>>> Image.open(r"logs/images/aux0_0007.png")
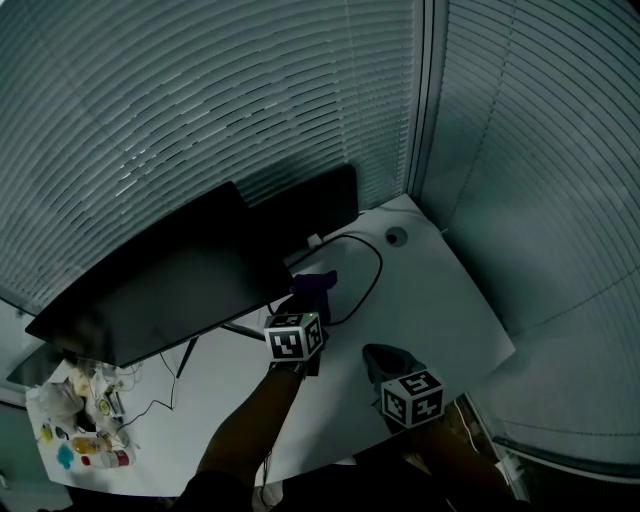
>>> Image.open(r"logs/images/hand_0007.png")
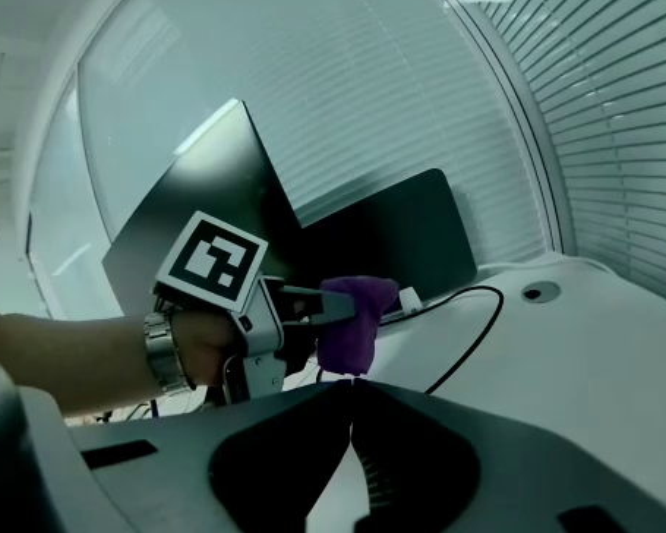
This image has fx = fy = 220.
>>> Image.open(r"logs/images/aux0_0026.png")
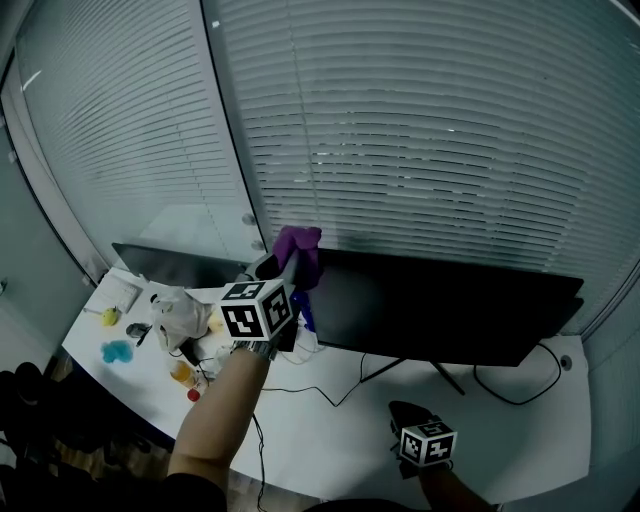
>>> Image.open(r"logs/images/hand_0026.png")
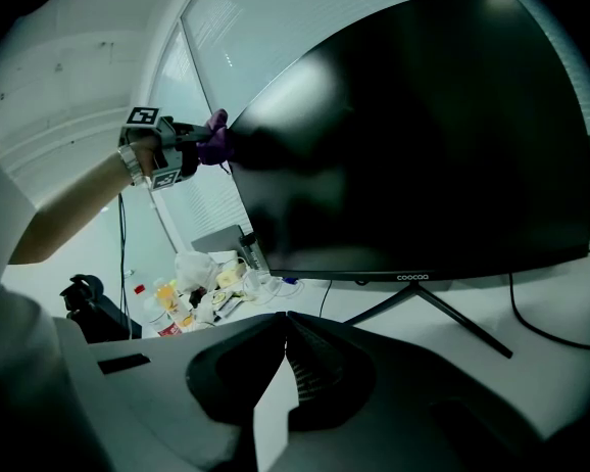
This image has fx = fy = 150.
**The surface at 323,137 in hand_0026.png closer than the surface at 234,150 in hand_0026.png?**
yes

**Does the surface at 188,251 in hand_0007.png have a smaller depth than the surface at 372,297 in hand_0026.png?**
yes

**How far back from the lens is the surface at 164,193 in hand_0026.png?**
126.1 cm

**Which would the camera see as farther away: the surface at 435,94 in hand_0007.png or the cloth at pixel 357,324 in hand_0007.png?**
the surface at 435,94 in hand_0007.png

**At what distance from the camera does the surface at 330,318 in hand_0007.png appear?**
21.4 cm

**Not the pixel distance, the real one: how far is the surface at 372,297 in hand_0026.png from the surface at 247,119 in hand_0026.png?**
44.9 cm

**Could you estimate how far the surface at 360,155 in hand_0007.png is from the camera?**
42.9 cm

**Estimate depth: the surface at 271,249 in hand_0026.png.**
34.6 cm

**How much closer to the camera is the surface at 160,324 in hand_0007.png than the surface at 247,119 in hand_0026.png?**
9.8 cm

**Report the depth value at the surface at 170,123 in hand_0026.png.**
19.6 cm

